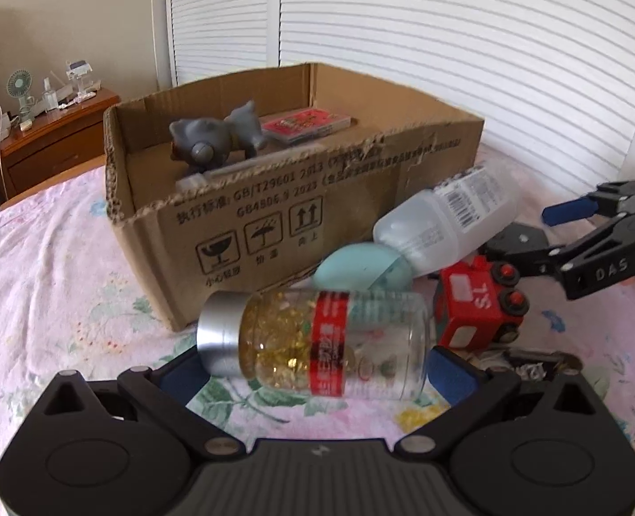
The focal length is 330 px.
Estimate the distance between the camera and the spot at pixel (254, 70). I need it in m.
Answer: 0.335 metres
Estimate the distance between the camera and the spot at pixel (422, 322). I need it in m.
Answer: 0.122 metres
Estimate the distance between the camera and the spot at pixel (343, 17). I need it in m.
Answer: 0.531 metres
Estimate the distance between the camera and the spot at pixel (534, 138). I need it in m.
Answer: 0.409 metres
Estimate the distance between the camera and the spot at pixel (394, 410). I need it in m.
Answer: 0.140 metres
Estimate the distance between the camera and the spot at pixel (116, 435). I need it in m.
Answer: 0.054 metres
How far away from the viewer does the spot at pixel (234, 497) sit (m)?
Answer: 0.043 metres
